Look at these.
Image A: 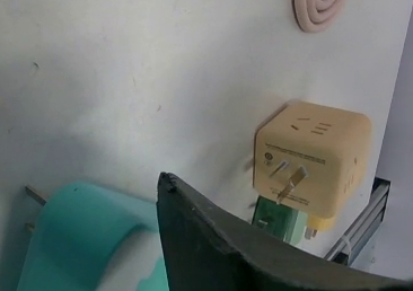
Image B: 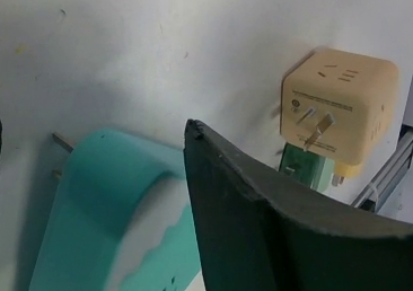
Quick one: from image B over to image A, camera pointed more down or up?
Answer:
up
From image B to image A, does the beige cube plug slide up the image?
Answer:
no
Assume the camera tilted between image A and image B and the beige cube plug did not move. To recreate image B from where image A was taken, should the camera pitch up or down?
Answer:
down
